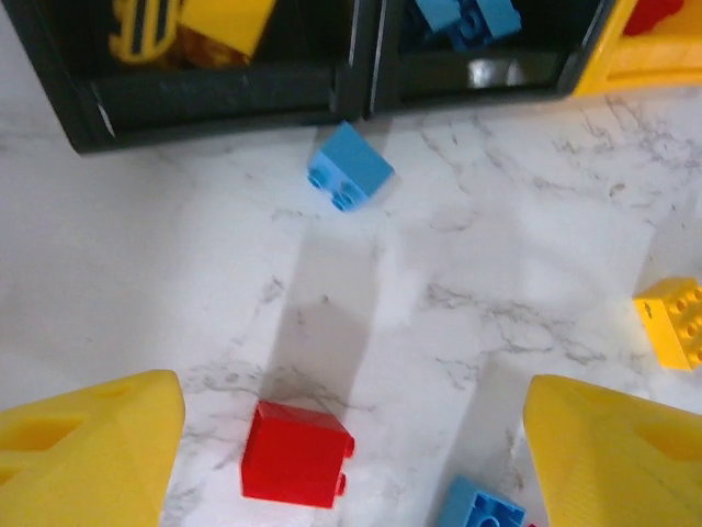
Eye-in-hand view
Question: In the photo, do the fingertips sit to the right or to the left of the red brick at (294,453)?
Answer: Right

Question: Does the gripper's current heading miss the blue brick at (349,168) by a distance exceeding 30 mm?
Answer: Nope

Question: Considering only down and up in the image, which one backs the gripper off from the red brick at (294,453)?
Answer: Up

